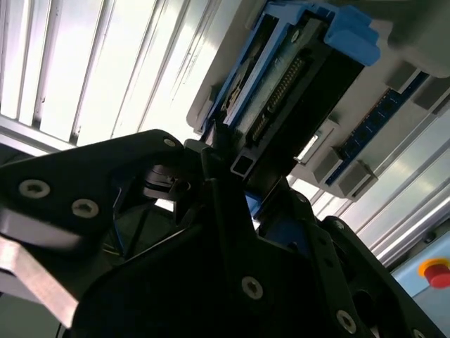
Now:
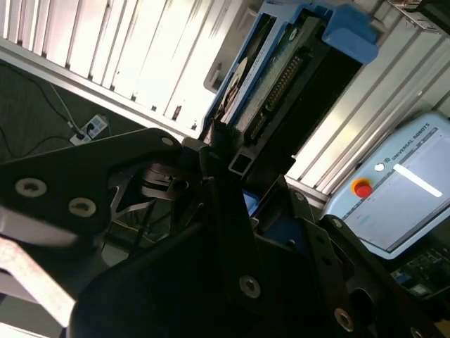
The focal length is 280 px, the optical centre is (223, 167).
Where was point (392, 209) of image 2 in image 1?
out of view
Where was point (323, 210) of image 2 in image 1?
hidden
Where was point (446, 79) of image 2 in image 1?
out of view
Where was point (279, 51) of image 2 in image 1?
moved
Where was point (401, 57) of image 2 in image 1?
out of view
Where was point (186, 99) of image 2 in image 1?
hidden
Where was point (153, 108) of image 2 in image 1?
hidden
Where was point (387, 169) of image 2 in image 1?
out of view
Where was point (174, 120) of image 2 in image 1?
hidden
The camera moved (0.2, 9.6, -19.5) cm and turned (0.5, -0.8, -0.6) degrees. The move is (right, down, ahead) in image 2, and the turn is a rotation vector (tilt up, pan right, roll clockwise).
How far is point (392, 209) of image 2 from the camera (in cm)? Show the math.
In image 1: out of view, so can't triangulate
Depth by eye ≈ 56.4 cm
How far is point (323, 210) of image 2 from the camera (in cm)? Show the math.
In image 1: hidden, so can't triangulate
Depth by eye ≈ 60.2 cm
